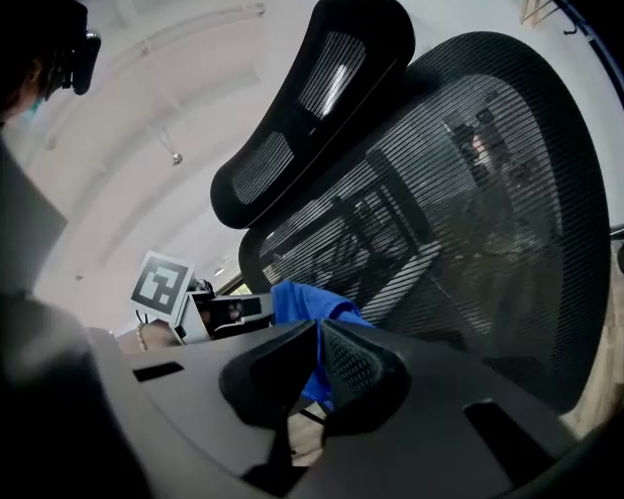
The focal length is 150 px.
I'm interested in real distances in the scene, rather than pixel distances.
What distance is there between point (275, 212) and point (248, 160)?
0.329ft

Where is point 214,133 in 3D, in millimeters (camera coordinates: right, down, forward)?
(-1929, -2244, 2272)

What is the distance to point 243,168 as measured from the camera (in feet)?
0.75

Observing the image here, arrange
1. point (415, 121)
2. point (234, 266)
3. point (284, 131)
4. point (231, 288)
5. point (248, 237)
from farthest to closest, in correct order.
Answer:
point (234, 266) → point (231, 288) → point (248, 237) → point (284, 131) → point (415, 121)

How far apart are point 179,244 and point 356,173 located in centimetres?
604.0

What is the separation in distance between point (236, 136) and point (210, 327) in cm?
390.8

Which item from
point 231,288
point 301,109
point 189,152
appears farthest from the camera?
point 189,152

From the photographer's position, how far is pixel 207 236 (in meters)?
4.96

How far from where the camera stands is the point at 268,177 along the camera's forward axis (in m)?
0.21

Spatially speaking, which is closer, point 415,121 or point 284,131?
point 415,121

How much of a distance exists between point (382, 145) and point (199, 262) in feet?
24.77

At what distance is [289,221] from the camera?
220mm

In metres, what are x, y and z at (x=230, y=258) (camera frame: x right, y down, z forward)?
(-3.913, 0.448, 6.917)

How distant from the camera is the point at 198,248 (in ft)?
16.73

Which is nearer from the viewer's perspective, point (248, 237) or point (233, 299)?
point (233, 299)

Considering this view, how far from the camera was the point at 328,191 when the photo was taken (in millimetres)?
175

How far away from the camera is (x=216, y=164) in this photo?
2995mm

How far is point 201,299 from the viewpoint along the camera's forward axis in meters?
0.14

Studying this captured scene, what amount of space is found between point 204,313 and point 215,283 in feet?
26.59

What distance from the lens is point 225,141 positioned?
2621mm

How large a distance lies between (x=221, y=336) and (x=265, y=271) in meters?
0.15

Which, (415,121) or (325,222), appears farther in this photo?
(325,222)

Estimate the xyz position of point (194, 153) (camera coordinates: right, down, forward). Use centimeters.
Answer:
(-238.9, -190.4, 235.0)
